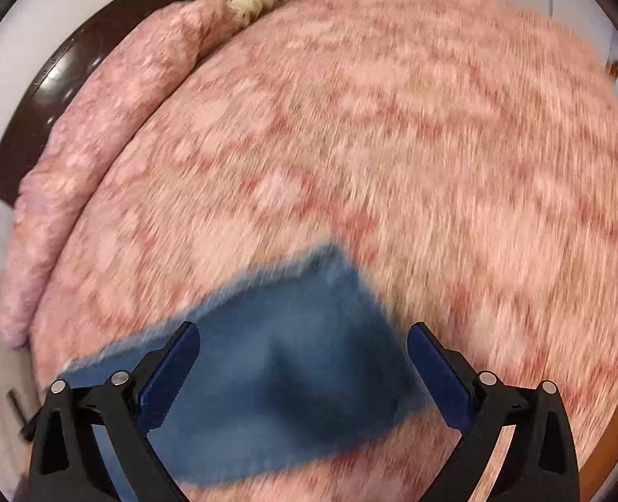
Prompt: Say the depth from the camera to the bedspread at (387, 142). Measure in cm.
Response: 21.3 centimeters

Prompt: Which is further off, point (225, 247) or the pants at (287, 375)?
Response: Point (225, 247)

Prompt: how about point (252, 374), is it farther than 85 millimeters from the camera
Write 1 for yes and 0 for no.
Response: 1

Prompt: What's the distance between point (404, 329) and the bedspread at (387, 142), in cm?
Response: 16.3 centimeters

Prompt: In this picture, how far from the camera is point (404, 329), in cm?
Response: 15.3 centimeters

